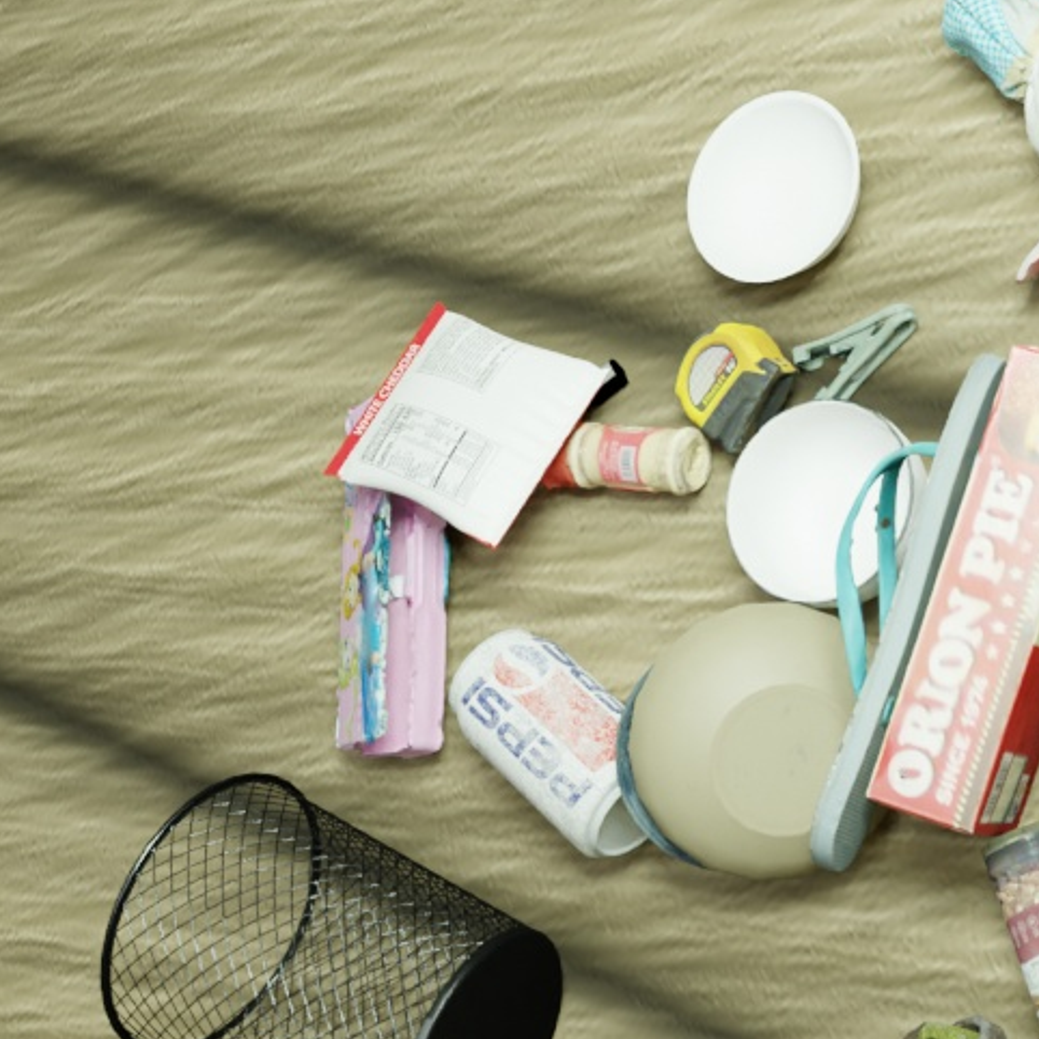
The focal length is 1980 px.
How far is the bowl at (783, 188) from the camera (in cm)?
114.0
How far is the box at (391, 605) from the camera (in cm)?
124.5
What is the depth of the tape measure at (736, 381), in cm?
114.4
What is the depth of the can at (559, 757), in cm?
115.5
